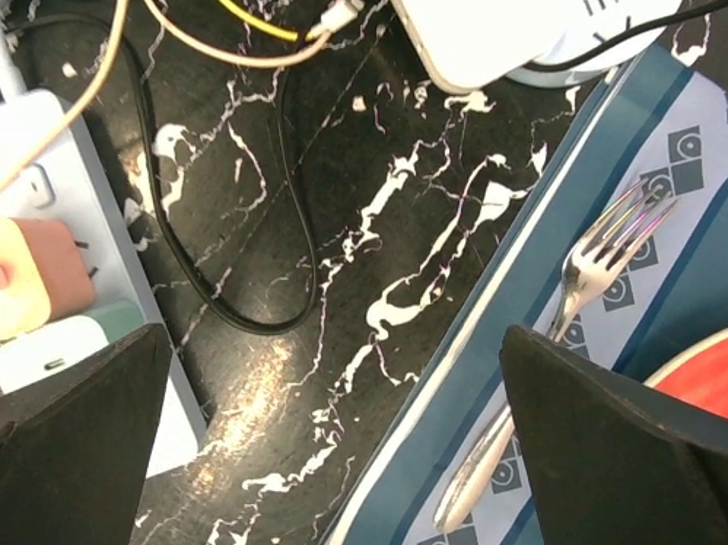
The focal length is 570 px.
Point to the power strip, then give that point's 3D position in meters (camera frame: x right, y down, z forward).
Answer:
(37, 178), at (-0.138, -0.040, 0.233)

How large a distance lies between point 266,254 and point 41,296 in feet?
0.335

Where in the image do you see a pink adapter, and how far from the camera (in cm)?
(15,290), 19.7 cm

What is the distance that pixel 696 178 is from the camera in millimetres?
281

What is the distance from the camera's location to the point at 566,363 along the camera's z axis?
113 millimetres

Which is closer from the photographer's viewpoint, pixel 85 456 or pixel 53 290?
pixel 85 456

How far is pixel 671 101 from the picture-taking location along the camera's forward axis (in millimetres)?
272

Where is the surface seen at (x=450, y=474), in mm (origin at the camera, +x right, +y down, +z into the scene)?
(42, 100, 285)

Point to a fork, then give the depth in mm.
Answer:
(569, 316), 281 mm

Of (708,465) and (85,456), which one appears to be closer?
(708,465)

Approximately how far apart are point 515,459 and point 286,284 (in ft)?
0.467

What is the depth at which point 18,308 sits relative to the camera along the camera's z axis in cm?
19.7

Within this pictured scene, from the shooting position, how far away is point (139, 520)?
279 mm

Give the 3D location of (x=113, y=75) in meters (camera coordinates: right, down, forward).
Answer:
(-0.117, -0.092, 0.260)

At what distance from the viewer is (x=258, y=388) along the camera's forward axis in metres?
0.278

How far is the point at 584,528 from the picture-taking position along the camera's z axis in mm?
101

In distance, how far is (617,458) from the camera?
0.088 meters

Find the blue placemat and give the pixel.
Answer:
(511, 268)

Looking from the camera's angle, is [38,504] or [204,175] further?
[204,175]

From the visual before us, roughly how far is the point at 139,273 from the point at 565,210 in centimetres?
20.2

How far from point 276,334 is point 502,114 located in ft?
0.497
